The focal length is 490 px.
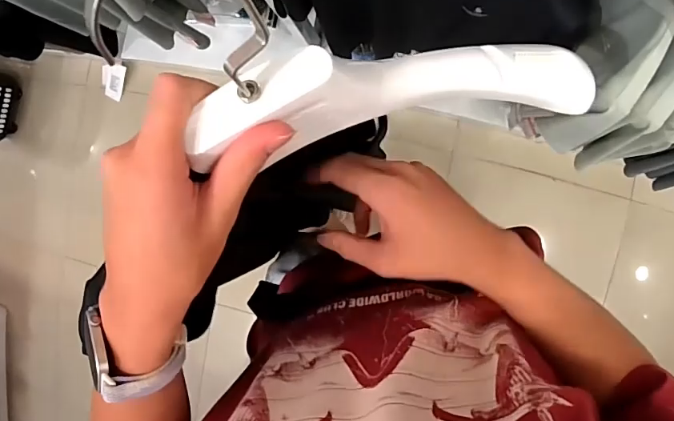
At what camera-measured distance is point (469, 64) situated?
0.271 meters

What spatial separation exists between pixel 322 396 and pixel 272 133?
16.9 cm

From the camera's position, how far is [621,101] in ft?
1.847

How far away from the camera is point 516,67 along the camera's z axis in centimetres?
28.4

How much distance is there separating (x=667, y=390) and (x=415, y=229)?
0.238 meters

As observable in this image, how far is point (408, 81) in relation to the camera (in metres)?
0.256

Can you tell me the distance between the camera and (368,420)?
26.0 cm

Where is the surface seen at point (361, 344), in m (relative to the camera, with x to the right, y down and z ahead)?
(0.018, 0.090, 0.324)

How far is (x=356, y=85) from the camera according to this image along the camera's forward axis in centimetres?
24.1

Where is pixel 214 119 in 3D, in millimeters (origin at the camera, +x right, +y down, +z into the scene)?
(-53, -40, 208)

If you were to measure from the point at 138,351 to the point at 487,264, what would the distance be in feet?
0.751

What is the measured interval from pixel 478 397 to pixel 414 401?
1.58 inches

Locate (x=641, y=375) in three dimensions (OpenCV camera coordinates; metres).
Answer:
(0.237, 0.124, 0.308)

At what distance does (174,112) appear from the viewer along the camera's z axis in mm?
195

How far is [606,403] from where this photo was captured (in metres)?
0.299

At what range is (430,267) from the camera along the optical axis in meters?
0.331
